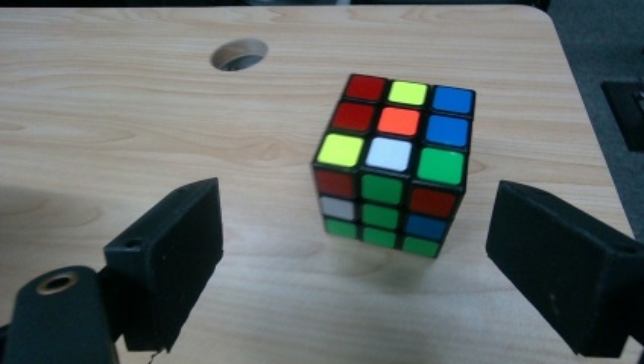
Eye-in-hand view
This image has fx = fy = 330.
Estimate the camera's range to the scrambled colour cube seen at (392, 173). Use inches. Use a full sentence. From the viewpoint of this photo, the scrambled colour cube seen at (392, 173) is 4.5 inches away.
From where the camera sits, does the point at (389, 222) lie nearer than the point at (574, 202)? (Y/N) Y
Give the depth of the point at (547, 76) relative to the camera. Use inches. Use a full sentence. From where the picture was taken, the point at (547, 76) is about 8.6 inches away.
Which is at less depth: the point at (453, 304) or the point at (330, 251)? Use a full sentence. Between the point at (453, 304) and the point at (330, 251), the one more in the foreground is the point at (453, 304).
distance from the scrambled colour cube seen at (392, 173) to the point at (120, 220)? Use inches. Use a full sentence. The scrambled colour cube seen at (392, 173) and the point at (120, 220) sit about 6.2 inches from each other.
